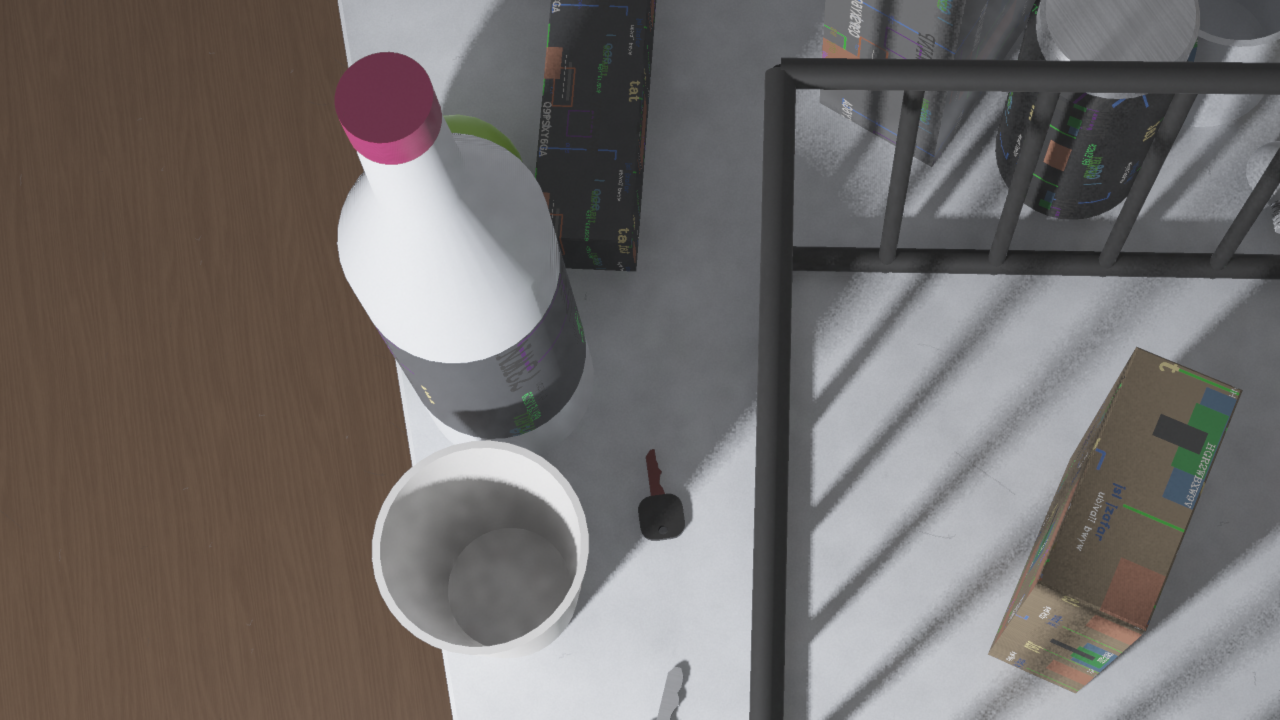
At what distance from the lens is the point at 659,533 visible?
2.822ft

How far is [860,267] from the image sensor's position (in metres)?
0.882

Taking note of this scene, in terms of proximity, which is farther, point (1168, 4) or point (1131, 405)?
point (1168, 4)

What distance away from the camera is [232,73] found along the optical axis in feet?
5.473

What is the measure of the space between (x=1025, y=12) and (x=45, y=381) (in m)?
0.971

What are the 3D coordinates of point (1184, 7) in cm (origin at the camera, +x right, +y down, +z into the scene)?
(20.8, -13.5, 76.5)

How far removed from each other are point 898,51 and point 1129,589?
25.5 cm

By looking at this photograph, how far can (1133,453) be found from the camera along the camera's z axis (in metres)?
0.693

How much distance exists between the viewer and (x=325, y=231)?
162.2 centimetres

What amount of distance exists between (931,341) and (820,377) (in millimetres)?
52

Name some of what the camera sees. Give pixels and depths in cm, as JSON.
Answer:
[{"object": "key", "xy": [659, 507], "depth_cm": 86.4}, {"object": "box", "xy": [1116, 522], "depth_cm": 68.7}]

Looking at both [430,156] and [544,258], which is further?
[544,258]

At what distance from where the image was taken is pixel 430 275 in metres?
0.677

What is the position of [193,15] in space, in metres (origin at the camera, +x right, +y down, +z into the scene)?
(-0.377, -0.290, 1.686)

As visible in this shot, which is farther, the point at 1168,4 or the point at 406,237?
the point at 1168,4

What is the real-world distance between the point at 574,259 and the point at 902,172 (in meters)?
0.174

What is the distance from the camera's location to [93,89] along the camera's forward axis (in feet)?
5.485

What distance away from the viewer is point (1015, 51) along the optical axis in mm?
919
